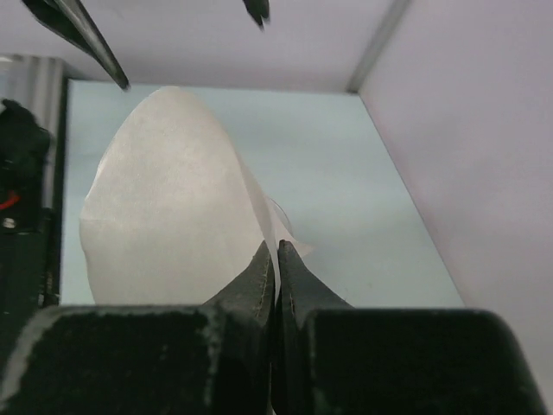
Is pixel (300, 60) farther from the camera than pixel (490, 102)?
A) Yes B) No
A) Yes
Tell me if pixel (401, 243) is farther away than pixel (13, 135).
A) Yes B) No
A) Yes
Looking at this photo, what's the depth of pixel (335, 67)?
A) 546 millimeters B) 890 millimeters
B) 890 millimeters
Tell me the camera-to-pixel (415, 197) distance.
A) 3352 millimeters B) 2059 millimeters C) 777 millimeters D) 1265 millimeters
C) 777 millimeters
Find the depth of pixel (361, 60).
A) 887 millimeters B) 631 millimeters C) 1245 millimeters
A) 887 millimeters
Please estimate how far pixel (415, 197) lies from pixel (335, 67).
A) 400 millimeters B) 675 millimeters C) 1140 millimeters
A) 400 millimeters
